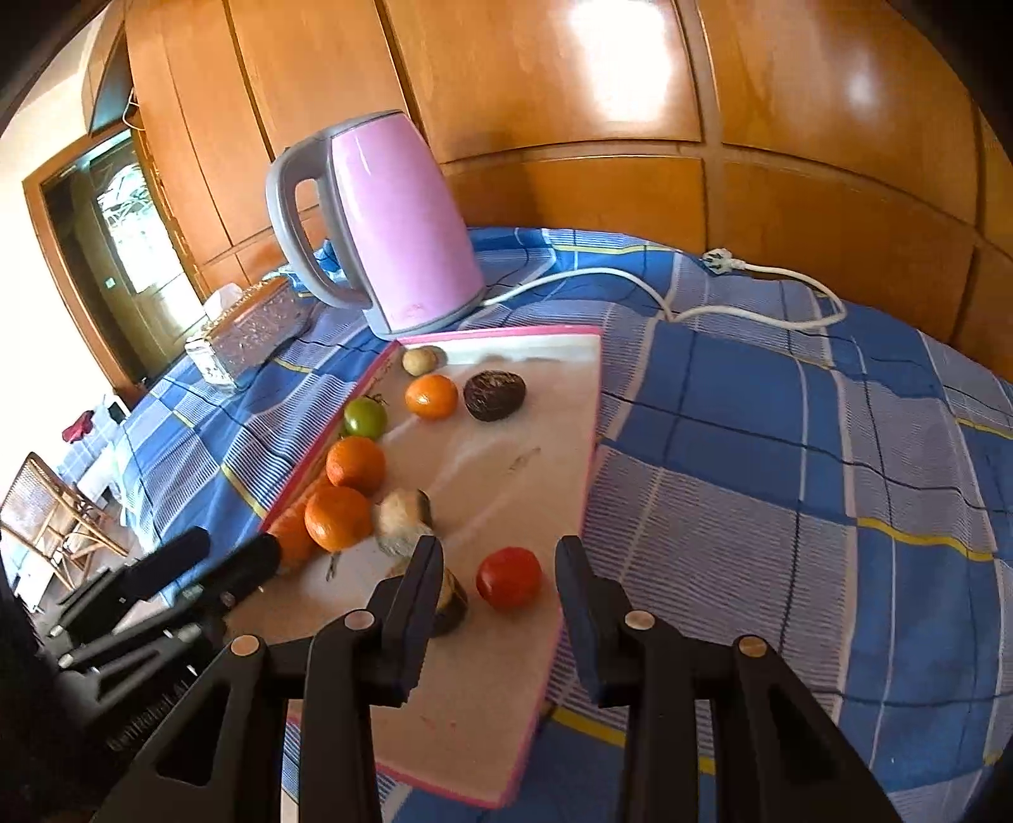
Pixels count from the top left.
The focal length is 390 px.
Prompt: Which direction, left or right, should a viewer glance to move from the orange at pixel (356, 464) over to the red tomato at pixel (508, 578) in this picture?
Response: right

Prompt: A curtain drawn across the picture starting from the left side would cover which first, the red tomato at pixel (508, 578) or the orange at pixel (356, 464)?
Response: the orange

